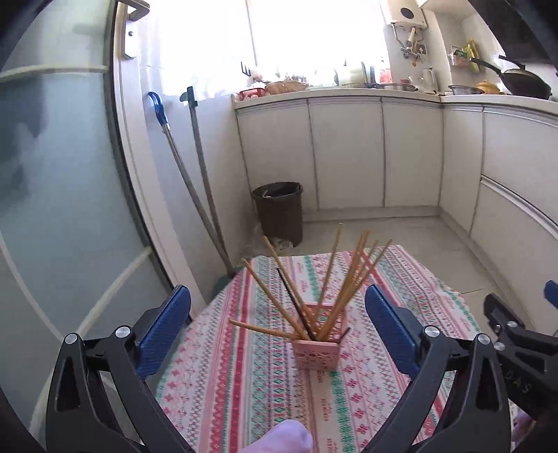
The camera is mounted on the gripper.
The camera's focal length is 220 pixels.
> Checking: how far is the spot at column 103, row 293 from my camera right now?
It's about 0.242 m away.
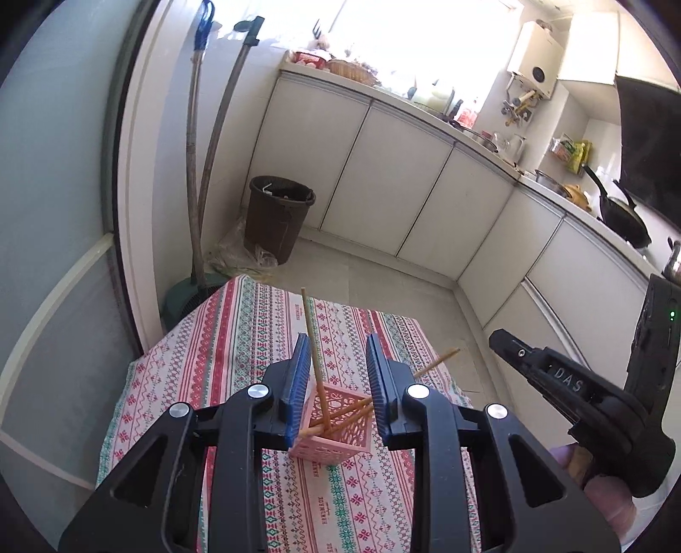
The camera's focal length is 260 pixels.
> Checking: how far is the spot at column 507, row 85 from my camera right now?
It's about 1.104 m away.
